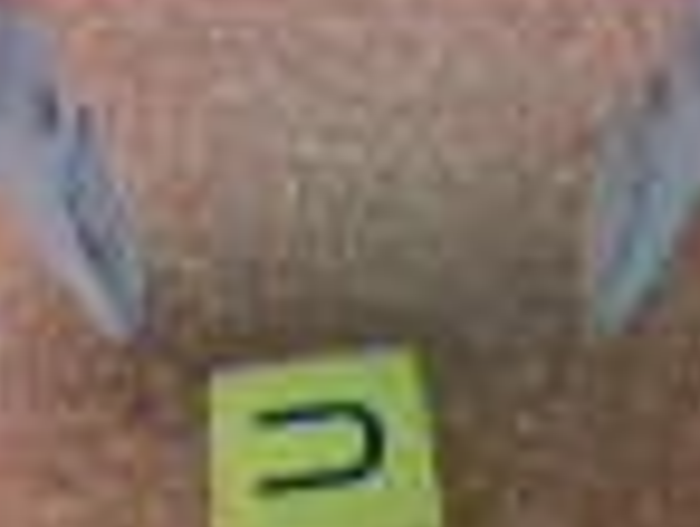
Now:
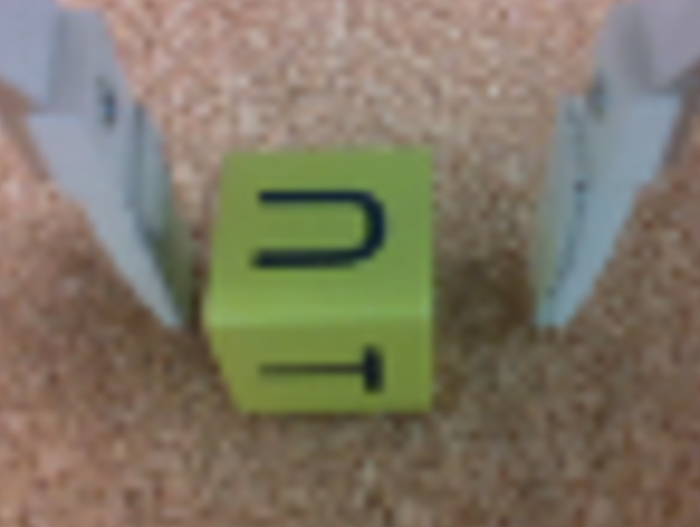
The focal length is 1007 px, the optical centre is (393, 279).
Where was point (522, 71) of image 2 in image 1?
[480, 226]
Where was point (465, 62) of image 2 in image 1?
[423, 221]
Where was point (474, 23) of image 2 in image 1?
[427, 180]
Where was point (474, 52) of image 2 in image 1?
[431, 210]
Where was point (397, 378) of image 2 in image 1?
out of view
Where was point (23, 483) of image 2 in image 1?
out of view
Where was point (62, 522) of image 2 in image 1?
out of view
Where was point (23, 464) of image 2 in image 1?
out of view
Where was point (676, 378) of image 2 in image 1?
out of view
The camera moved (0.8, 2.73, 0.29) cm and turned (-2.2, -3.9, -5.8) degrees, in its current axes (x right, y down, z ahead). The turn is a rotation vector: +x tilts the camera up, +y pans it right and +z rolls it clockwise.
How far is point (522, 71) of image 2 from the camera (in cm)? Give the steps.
In image 1: (480, 226)
Lens distortion: small
Without the rotation = (480, 226) rotated by (2.2, 3.9, 5.8) degrees = (557, 199)
Shift in y = 199 - 71 = 128 px
Pixels from centre = 199 - 279 = -80 px
Depth = (focal length * move down - pixels from centre * move ahead) / shift = (1007 * 2.73 - (-80) * 0.29) / 128 = (2749.11 - (-23.2)) / 128 = 2772.31 / 128 = 21.7 cm
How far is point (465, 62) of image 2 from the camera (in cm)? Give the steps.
In image 1: (423, 221)
Lens distortion: small
Without the rotation = (423, 221) rotated by (2.2, 3.9, 5.8) degrees = (500, 189)
Shift in y = 189 - 62 = 127 px
Pixels from centre = 189 - 279 = -90 px
Depth = (focal length * move down - pixels from centre * move ahead) / shift = (1007 * 2.73 - (-90) * 0.29) / 127 = (2749.11 - (-26.1)) / 127 = 2775.21 / 127 = 21.9 cm
